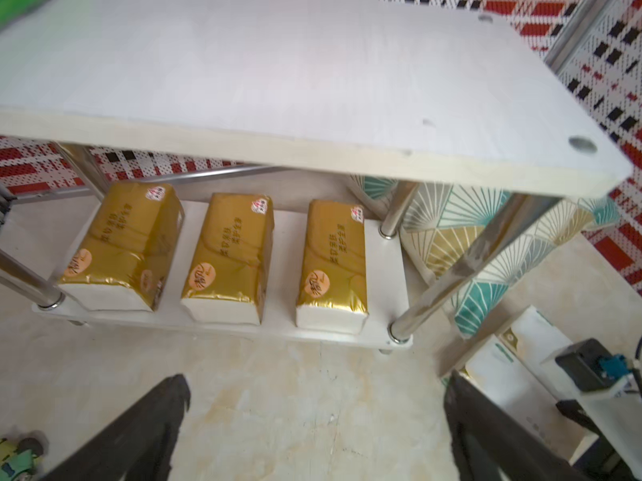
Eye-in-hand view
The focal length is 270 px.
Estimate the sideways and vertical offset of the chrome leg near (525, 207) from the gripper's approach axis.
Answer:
It's 12.8 cm right and 3.0 cm up.
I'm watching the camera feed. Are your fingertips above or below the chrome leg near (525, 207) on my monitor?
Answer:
In the image, the fingertips are below the chrome leg near (525, 207).
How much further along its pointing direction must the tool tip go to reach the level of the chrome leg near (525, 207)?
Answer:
About 8.9 cm along the axis.
